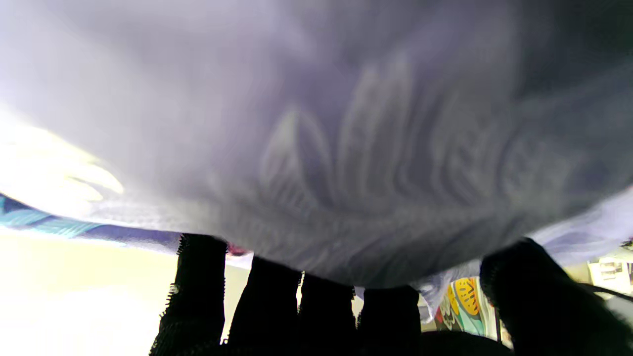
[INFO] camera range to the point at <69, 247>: 51.4 centimetres
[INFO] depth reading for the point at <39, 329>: 46.6 centimetres
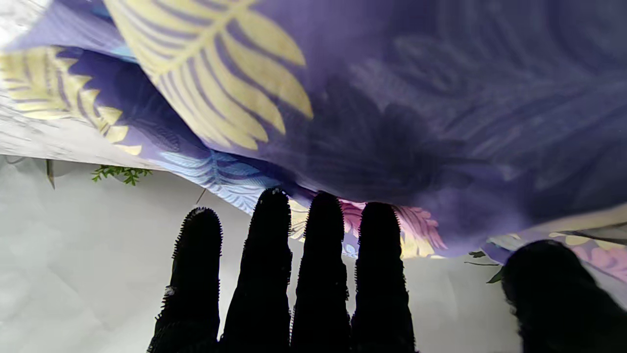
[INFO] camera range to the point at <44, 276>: 51.5 centimetres
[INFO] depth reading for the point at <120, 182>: 58.9 centimetres
